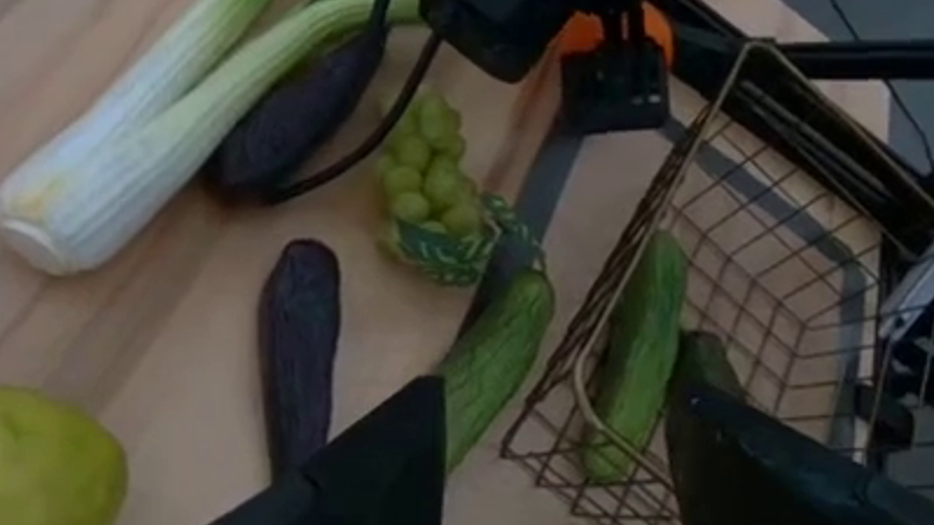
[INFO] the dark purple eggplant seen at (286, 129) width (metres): 0.035
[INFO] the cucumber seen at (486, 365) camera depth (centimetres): 38.4
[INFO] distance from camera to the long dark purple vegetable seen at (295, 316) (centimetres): 34.9
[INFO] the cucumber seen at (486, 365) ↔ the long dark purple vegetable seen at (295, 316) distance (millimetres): 98
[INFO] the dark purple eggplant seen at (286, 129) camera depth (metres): 0.385
